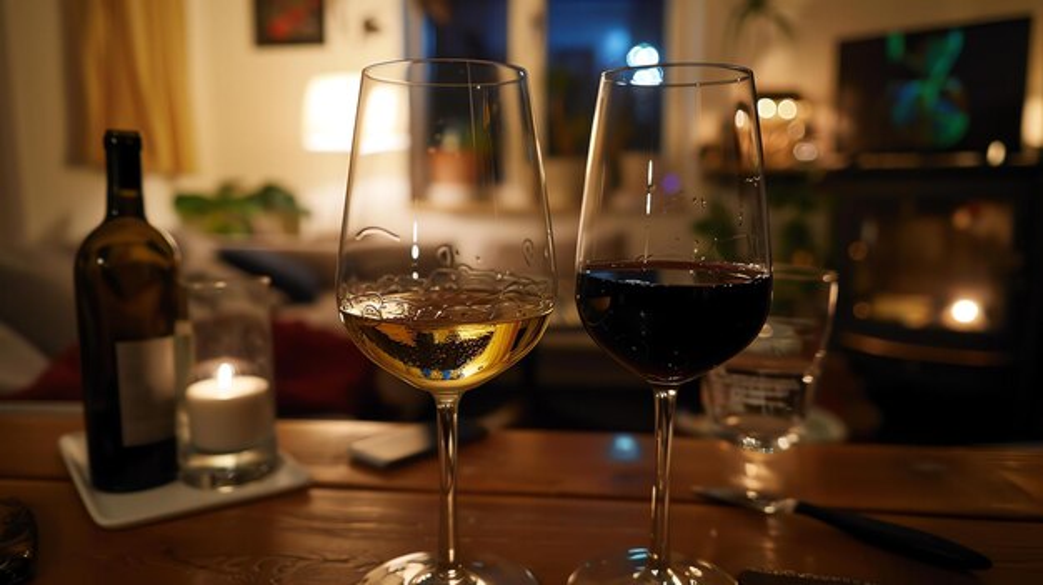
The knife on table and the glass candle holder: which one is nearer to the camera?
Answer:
the knife on table
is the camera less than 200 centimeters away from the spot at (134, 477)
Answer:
yes
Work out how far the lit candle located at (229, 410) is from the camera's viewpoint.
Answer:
75.5 centimeters
